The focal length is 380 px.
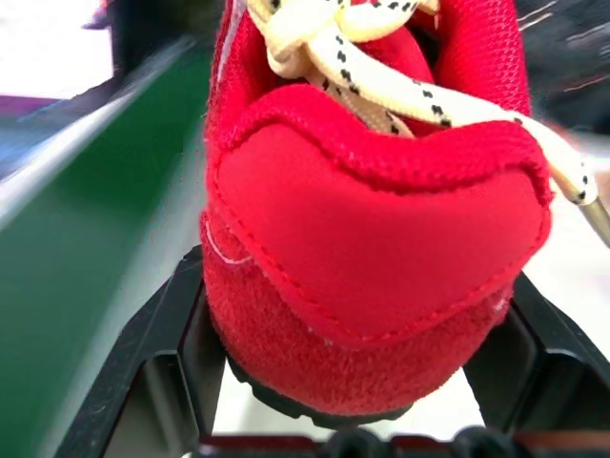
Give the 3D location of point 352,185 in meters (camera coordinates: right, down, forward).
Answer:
(0.006, -0.006, 0.050)

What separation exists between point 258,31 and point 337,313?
47mm

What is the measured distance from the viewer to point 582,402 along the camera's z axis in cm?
6.1

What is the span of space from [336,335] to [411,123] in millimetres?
34

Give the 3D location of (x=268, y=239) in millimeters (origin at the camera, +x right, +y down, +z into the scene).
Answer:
(-5, 2, 55)

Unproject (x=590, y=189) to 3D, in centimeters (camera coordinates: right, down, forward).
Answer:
(4.8, -0.7, 6.3)

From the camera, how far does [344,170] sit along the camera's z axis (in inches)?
1.98

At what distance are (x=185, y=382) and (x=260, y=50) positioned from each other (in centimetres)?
5.7

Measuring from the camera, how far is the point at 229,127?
0.061 m

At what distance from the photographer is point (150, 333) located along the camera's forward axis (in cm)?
6.4

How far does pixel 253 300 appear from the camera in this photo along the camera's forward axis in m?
0.059

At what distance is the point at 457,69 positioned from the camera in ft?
0.211

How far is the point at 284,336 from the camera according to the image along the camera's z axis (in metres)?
0.059

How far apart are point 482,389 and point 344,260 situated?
45 mm

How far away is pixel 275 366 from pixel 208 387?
17mm

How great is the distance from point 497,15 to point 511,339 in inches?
2.22

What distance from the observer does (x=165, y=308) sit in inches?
2.70

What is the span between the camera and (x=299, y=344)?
0.059 m
